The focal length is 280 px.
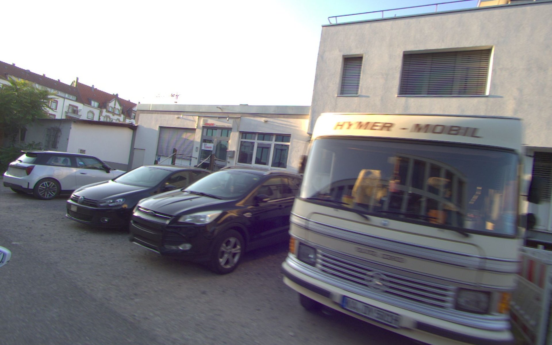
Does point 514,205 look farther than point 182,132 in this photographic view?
No

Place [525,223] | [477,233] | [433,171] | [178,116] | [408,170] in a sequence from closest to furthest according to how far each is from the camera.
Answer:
[477,233], [525,223], [433,171], [408,170], [178,116]

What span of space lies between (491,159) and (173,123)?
16477 mm

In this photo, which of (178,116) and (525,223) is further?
(178,116)

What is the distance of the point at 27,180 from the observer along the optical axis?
26.7 feet

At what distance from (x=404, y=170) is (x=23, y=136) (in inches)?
845

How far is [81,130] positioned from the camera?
15.4 m

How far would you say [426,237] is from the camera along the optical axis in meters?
2.46

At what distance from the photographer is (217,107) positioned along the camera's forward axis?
15135 millimetres

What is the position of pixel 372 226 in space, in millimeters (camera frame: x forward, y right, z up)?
(2646, 887, -414)

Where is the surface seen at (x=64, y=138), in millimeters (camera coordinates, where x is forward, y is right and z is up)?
(15064, -11317, 2121)

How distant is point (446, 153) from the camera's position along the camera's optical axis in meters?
2.80

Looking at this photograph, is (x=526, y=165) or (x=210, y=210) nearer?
(x=526, y=165)

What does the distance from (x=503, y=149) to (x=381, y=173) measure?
1.78m

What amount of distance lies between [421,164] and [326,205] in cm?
211

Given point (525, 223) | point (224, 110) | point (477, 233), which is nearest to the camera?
point (477, 233)

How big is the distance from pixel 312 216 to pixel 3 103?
1925cm

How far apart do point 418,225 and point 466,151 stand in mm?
913

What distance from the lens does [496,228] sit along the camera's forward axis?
307 centimetres

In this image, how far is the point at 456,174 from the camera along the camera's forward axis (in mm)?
3976

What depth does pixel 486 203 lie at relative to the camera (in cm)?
383

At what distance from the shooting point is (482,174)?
3845mm

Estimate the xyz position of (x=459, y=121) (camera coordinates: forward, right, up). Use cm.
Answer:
(273, 176, 54)
